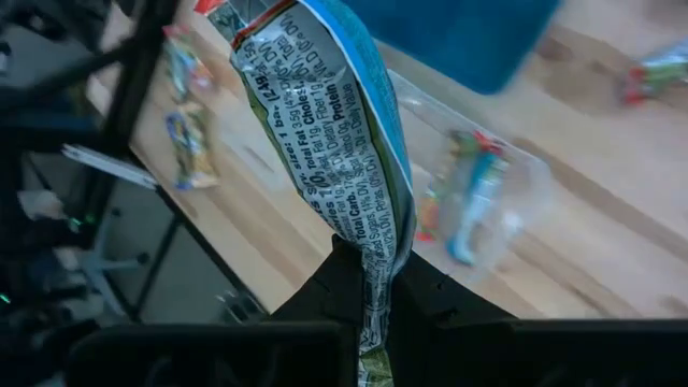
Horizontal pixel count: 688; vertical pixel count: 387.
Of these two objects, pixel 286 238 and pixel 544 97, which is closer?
pixel 544 97

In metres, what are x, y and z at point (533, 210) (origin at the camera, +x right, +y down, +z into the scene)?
(0.193, 0.017, 0.350)

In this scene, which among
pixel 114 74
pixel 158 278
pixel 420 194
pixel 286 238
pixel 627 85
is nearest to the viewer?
pixel 627 85

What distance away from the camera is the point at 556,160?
33.7 cm

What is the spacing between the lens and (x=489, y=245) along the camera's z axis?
1.226 ft

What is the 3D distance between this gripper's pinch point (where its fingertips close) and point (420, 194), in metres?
0.308

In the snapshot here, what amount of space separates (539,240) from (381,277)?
12.79 inches

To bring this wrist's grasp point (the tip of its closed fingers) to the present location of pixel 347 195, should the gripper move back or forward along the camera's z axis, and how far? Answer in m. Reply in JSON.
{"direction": "back", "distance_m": 0.027}

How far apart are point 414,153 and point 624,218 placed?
0.681 ft

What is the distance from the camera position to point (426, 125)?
39.7 centimetres

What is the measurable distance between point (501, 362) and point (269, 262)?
512 mm

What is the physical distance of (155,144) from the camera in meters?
0.646

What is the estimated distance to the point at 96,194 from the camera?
29.30 inches

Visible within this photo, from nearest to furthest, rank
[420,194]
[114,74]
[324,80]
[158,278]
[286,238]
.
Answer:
[324,80] < [420,194] < [286,238] < [114,74] < [158,278]

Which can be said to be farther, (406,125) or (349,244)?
(406,125)

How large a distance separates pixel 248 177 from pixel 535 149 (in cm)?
38.7

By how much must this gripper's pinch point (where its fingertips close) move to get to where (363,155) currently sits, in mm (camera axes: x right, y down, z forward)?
(-6, -27, -29)

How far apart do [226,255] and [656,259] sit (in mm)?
542

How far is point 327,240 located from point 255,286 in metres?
0.160

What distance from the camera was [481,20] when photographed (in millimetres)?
358

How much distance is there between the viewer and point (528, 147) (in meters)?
0.348

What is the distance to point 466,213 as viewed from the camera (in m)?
0.383

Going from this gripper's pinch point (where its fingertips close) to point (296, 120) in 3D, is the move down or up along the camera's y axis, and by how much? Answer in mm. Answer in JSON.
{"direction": "up", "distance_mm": 35}

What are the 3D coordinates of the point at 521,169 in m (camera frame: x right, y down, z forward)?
(0.182, -0.024, 0.353)

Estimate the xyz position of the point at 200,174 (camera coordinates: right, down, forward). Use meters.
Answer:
(-0.228, -0.030, 0.560)

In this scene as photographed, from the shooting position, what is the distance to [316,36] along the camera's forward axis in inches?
2.88

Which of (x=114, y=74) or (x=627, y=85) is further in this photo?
(x=114, y=74)
